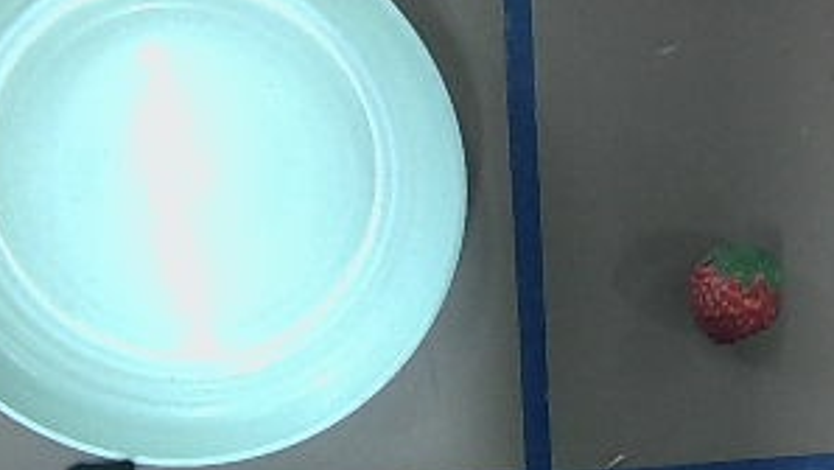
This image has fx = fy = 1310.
(1) Suppose the small red strawberry at pixel (737, 281) gets nudged to the right in the picture; would it end up more centred?
[a] yes [b] no
Solution: [b]
(2) If the length of the plate at pixel (172, 169) is found by multiplying the length of the small red strawberry at pixel (737, 281) by some factor, would a factor bigger than 1 be wrong?
[a] no [b] yes
Solution: [a]
(3) Would the plate at pixel (172, 169) mostly fit inside a crop of the image's left half?
[a] no [b] yes
Solution: [b]
